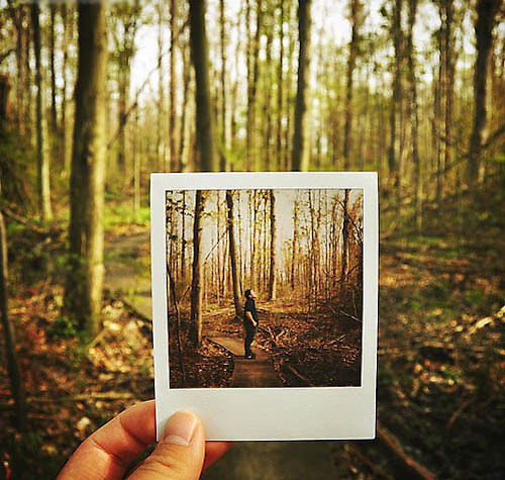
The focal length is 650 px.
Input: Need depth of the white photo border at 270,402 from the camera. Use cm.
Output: Approx. 25.8 cm
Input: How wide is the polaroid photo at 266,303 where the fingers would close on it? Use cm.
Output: Approx. 9.0 cm
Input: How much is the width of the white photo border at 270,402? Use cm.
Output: Approx. 8.8 cm
